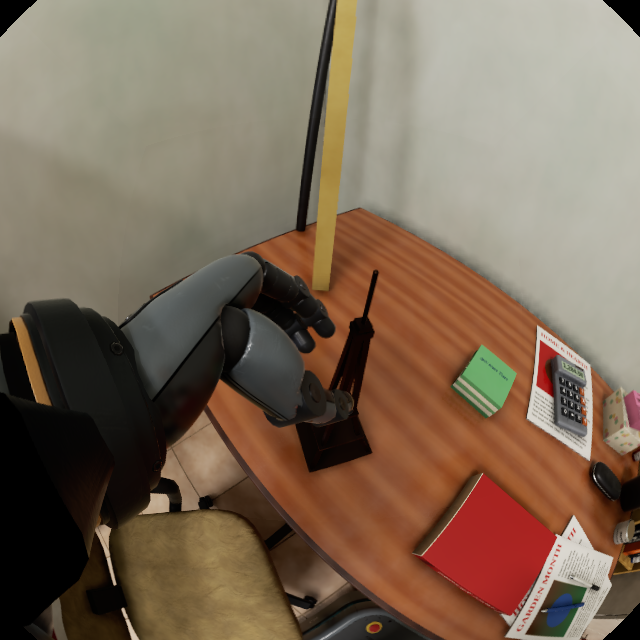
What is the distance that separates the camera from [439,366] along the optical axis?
417 millimetres

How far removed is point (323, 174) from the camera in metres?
0.392

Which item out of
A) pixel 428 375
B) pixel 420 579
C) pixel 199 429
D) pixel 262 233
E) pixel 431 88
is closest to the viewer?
pixel 420 579

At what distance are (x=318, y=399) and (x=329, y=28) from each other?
2.455 ft

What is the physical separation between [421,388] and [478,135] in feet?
1.992

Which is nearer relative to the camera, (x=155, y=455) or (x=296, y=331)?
(x=155, y=455)

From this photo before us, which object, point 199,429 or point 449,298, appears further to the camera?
point 199,429

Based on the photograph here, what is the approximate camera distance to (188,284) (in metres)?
0.082

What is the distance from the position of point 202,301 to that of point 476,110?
722 millimetres

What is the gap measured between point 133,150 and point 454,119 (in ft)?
2.680

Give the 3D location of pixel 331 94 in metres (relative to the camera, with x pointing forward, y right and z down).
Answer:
(0.307, 0.019, -0.368)

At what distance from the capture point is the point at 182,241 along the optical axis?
2.316 ft

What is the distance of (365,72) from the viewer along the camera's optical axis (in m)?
0.519

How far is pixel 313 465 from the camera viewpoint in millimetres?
294

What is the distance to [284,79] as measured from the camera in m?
0.546

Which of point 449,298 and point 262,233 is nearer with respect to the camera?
point 449,298

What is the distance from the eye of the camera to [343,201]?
90.9 cm

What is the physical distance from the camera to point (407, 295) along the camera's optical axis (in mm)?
536

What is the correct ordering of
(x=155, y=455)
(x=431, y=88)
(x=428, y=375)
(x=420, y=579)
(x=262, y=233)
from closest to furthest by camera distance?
(x=155, y=455), (x=420, y=579), (x=428, y=375), (x=431, y=88), (x=262, y=233)

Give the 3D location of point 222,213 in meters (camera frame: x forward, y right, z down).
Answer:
(0.747, -0.317, -0.346)

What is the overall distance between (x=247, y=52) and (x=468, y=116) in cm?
61.9

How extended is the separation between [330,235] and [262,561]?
2.262ft

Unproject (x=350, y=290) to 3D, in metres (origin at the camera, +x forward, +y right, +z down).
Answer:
(0.536, 0.064, -0.062)
